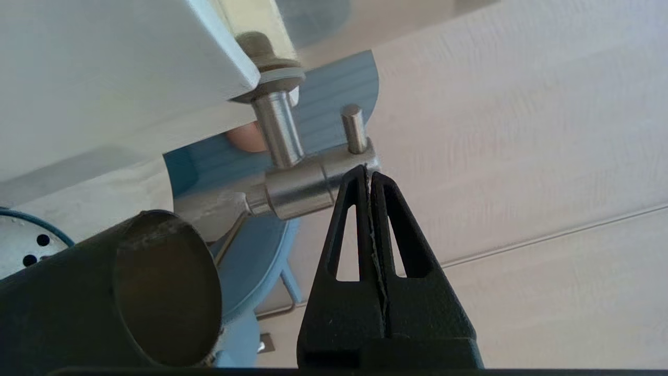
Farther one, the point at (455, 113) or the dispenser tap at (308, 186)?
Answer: the point at (455, 113)
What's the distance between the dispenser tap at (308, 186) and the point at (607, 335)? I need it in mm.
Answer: 1638mm
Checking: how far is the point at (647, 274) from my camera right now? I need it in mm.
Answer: 1195mm
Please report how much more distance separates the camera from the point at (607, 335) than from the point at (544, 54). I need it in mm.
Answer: 266mm
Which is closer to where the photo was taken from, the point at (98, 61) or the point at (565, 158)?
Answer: the point at (98, 61)
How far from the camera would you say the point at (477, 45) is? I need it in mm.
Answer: 1021mm
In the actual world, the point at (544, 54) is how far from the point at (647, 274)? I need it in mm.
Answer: 877mm
